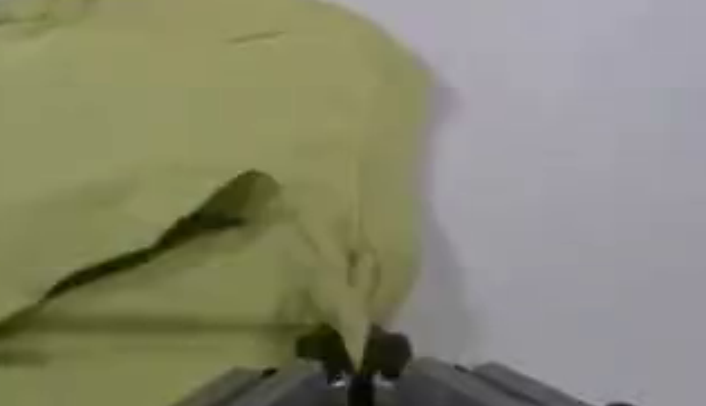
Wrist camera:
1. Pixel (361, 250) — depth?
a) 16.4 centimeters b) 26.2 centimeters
b
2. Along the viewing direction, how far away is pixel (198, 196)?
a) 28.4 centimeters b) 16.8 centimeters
a
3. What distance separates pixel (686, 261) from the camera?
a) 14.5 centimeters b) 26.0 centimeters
b
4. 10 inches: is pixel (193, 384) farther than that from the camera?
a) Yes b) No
b
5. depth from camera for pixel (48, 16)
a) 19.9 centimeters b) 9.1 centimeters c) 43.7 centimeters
c
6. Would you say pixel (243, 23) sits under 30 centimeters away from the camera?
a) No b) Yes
a
